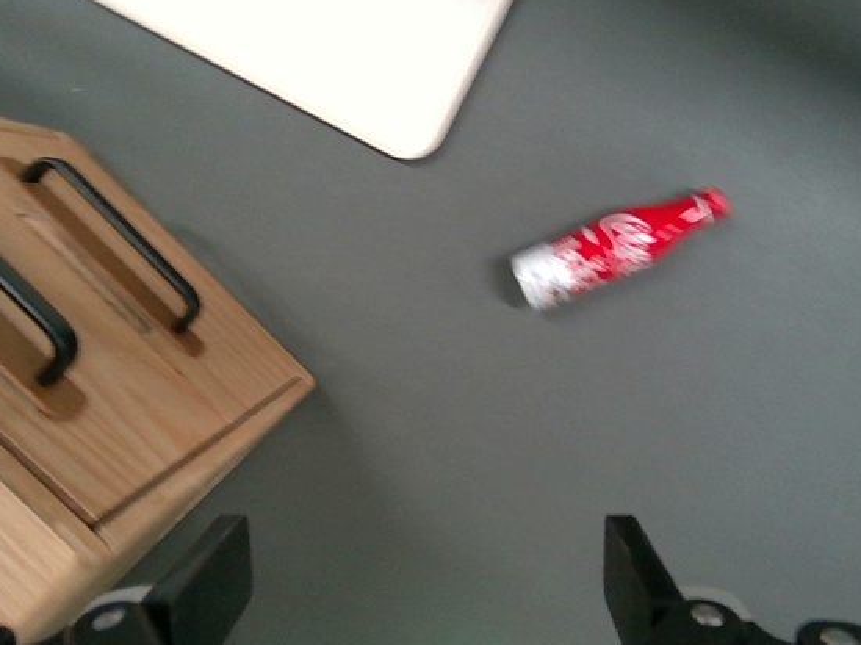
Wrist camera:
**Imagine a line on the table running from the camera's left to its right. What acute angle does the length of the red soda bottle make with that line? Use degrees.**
approximately 24 deg

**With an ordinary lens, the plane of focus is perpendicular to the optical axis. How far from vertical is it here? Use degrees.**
approximately 77 deg

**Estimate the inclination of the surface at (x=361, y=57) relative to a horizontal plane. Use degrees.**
approximately 0 deg

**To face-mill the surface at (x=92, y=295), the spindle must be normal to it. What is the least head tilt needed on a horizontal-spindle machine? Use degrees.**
approximately 0 deg

